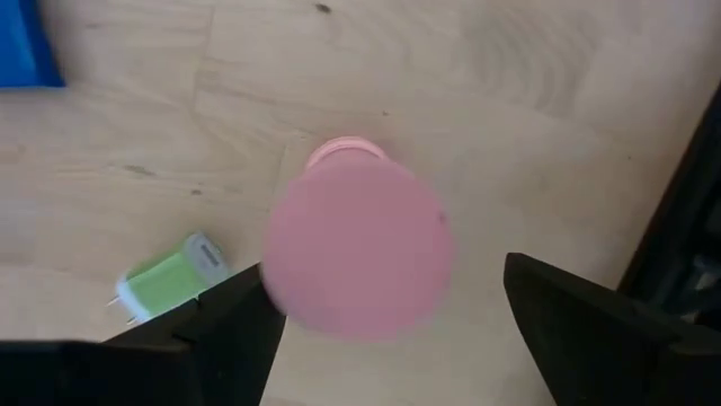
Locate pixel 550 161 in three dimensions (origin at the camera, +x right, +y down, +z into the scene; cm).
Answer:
(9.0, -2.1, 17.3)

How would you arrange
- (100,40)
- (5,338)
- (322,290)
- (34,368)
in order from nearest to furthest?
(34,368) < (322,290) < (100,40) < (5,338)

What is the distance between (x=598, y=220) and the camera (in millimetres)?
183

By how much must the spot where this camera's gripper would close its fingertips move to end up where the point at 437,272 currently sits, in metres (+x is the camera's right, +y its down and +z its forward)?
(0.005, -0.005, -0.034)

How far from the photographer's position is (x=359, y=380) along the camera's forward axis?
0.19 metres

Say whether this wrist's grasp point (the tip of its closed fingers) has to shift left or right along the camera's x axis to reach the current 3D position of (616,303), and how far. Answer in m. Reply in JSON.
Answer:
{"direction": "right", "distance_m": 0.040}

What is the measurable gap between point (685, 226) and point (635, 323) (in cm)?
15.2

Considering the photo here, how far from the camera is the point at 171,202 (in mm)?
160

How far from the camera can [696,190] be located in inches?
6.69

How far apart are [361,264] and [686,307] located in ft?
0.66

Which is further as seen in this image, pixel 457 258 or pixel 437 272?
pixel 457 258

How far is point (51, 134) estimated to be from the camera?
0.486 ft

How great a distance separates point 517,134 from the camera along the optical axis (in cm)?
16.8

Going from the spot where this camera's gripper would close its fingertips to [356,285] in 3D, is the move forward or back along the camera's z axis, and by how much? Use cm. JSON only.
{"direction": "back", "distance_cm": 3.5}

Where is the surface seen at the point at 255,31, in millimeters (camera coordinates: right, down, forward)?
(-43, -71, 146)

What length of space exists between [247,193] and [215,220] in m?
0.02

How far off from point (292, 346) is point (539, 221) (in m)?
0.14

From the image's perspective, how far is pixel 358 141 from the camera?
0.16 m

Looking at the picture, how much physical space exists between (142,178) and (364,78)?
0.10 meters

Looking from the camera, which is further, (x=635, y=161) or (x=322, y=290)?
(x=635, y=161)

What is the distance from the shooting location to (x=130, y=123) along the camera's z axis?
0.492ft

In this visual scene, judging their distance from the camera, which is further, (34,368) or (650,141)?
(650,141)

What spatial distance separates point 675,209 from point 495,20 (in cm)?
12.7

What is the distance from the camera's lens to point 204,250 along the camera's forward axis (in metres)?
0.17

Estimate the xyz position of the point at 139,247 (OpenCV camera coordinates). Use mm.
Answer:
(-101, 19, 163)

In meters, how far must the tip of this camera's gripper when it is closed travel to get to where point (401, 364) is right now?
0.11

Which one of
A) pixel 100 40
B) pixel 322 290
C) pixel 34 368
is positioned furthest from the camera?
pixel 100 40
